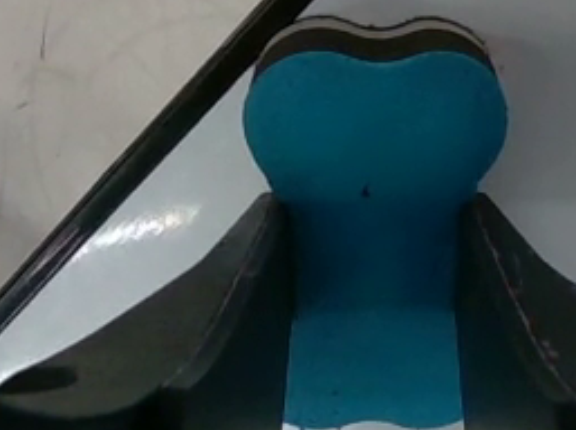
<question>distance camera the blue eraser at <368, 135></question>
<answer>about 13.2 cm</answer>
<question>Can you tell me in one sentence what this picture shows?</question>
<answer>A blue object with a curvy, bone-like outline sits between two dark gripper fingers above a shiny white surface with a black edge.</answer>
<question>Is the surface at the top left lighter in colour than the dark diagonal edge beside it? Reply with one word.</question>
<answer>Yes</answer>
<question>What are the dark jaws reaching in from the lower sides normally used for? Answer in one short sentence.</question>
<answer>They are used to grip and hold objects.</answer>
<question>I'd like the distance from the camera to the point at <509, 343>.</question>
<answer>about 8.5 cm</answer>
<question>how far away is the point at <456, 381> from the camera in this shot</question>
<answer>about 15.8 cm</answer>
